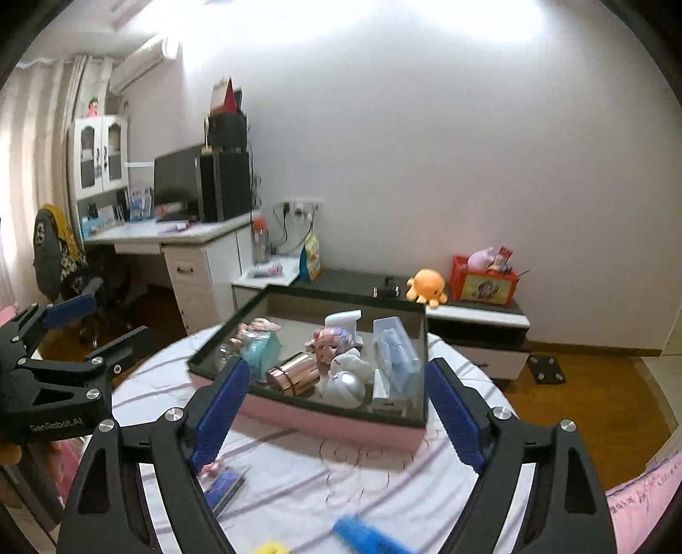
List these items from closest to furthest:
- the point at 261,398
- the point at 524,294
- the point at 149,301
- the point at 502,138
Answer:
1. the point at 261,398
2. the point at 502,138
3. the point at 524,294
4. the point at 149,301

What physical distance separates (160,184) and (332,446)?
1858 mm

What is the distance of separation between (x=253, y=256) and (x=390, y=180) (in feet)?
2.778

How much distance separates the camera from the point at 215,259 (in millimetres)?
1113

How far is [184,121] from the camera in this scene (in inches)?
51.60

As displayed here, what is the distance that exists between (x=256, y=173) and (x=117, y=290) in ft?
4.166

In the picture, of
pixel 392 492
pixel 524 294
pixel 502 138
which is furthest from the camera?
pixel 524 294

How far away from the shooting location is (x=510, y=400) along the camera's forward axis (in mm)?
1046

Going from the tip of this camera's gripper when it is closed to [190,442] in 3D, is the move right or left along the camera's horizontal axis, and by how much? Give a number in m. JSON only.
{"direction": "left", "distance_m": 0.046}

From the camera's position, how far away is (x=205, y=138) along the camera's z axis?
1.046m

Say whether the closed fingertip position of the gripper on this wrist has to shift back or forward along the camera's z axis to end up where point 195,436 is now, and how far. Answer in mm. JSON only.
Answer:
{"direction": "back", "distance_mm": 65}

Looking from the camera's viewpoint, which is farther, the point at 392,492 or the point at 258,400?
the point at 258,400

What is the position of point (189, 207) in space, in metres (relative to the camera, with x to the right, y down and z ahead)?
(-0.937, -0.544, 1.449)

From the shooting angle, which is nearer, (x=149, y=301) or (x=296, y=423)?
(x=296, y=423)

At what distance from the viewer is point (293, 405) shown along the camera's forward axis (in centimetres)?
24.1

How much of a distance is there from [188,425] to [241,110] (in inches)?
66.01

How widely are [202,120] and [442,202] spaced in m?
1.568

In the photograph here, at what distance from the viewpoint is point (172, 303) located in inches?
75.14

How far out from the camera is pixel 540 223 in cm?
106.8

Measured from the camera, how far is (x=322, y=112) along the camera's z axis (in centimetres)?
113.5

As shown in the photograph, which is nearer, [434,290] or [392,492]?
[392,492]

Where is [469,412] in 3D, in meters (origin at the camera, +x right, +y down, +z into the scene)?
(0.046, 0.041, 0.075)

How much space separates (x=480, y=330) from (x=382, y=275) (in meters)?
0.604

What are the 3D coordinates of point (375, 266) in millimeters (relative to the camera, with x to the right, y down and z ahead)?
(220, -143, 1435)

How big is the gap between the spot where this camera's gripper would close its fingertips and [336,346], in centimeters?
20.7

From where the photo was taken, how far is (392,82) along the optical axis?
3.213 ft

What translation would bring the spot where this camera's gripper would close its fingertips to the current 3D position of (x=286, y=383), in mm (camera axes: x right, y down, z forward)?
(-55, 64, 147)
